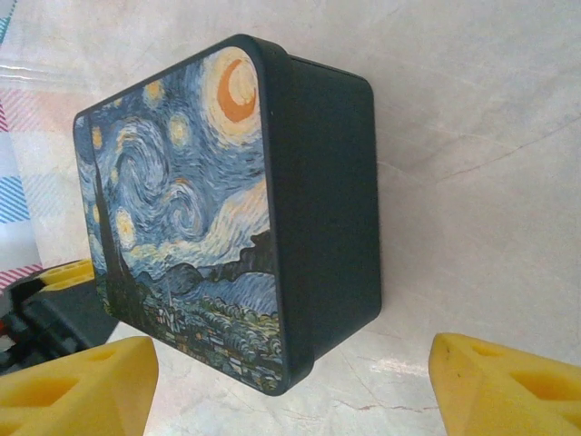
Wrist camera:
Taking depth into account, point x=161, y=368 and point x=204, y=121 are 33.2 centimeters apart.
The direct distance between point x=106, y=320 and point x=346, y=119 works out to 23.0 centimeters.
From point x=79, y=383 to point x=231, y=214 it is 7.3 centimeters.
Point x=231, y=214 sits 13.1 centimeters from the camera.
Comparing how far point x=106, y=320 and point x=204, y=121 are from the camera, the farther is point x=106, y=320.
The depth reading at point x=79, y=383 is 6.8 centimeters.
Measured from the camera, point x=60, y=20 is 39.3 centimeters away.
